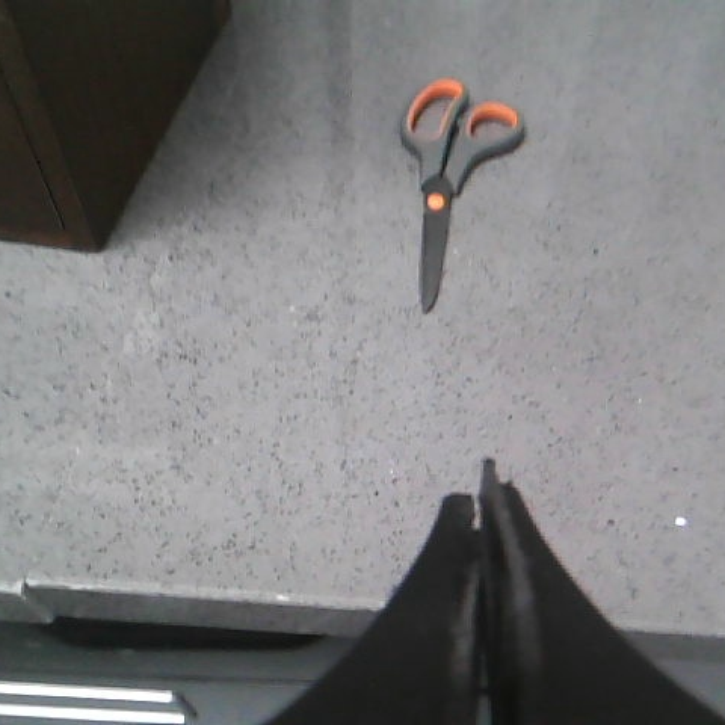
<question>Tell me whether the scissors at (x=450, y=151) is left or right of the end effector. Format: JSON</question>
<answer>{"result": "left"}</answer>
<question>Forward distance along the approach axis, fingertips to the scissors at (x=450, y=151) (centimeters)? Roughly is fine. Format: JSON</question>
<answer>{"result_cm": 38}</answer>
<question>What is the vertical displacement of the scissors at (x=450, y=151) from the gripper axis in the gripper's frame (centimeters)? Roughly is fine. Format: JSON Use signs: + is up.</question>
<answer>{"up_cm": 2}</answer>
